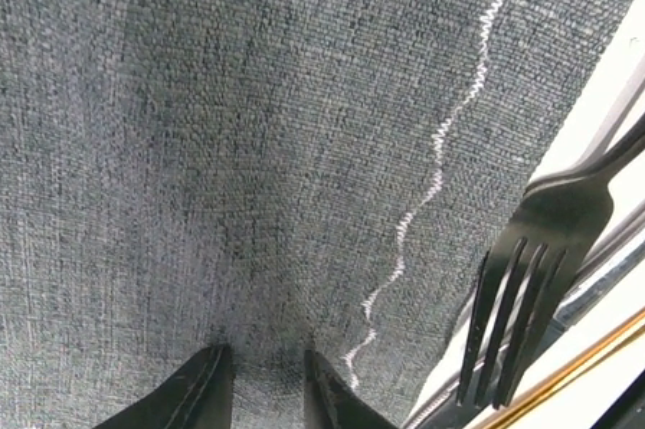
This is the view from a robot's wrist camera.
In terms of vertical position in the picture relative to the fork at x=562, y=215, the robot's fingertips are further down.
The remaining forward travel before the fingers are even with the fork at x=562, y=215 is 1.6 centimetres.
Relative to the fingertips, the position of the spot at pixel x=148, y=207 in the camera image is higher.
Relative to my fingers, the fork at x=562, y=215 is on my right.
